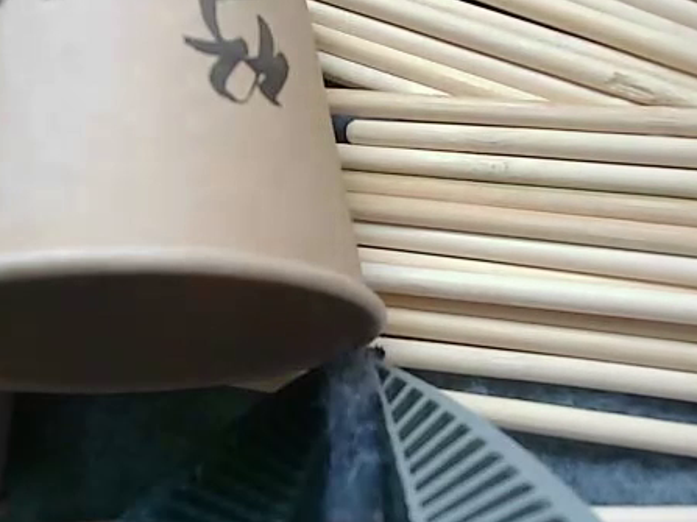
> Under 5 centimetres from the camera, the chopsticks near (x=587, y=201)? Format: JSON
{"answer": false}
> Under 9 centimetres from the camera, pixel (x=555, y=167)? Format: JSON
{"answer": false}
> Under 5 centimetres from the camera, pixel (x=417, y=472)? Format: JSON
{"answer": false}
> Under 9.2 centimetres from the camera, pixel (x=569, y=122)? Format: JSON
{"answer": false}
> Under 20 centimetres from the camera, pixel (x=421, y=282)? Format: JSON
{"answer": true}
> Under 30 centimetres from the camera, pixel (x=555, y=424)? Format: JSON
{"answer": true}
